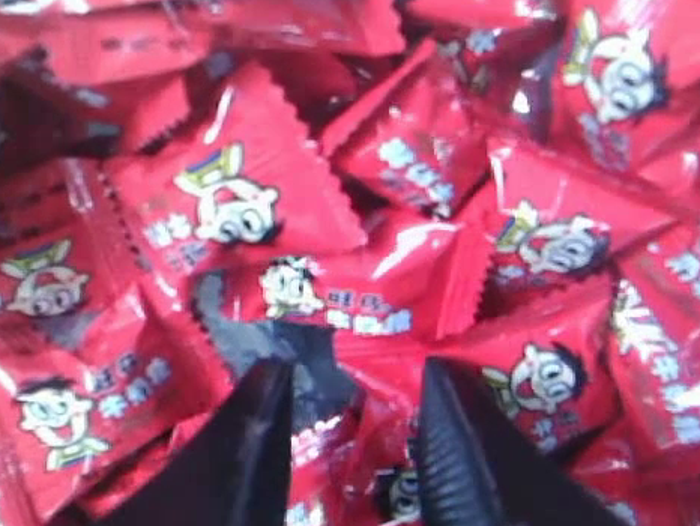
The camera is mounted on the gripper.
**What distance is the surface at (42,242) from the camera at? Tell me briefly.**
The distance between the lens and the surface at (42,242) is 12.0 centimetres.

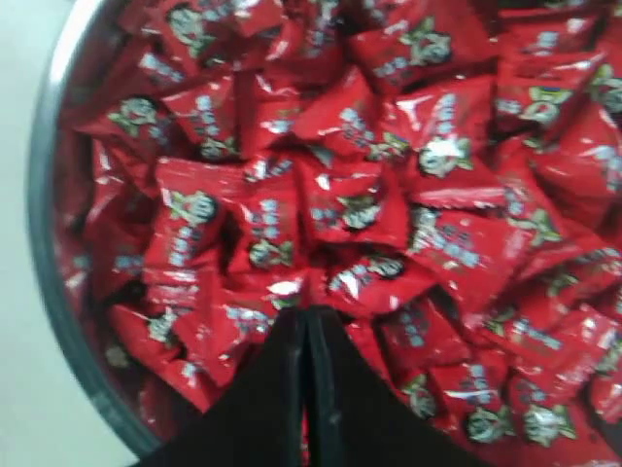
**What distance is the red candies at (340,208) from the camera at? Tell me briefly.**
The distance between the lens and the red candies at (340,208) is 15.2 centimetres.

